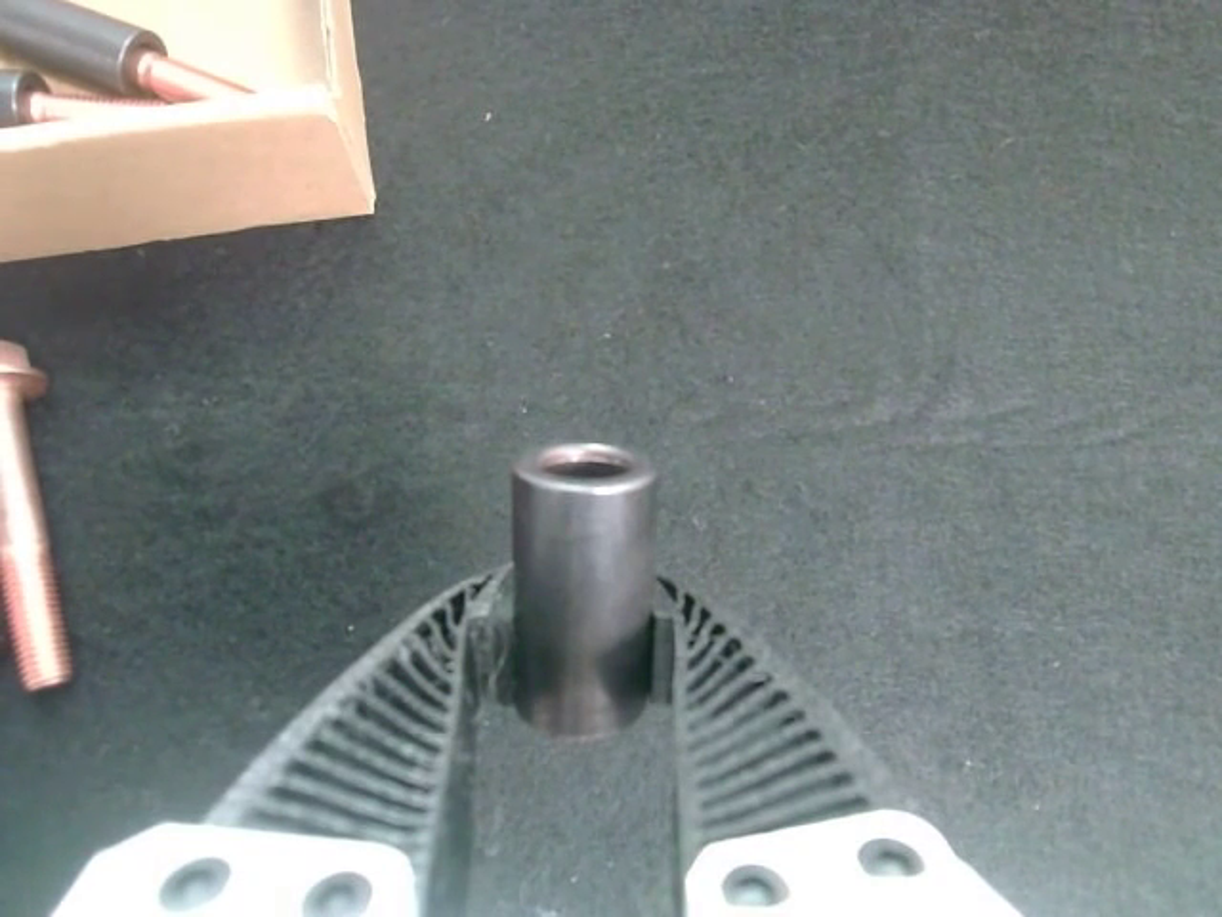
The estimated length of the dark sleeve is 4.0cm.
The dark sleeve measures 1.8cm across.
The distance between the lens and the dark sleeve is 11.3cm.
